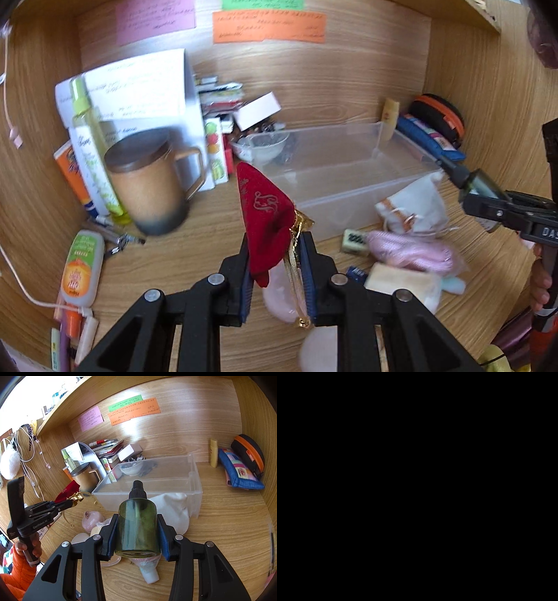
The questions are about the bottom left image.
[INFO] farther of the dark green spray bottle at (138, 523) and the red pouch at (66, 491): the red pouch
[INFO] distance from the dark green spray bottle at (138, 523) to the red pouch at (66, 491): 22cm
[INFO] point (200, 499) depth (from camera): 16cm
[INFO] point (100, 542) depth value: 7cm
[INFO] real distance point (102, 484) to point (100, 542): 24cm
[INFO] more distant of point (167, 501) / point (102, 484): point (102, 484)
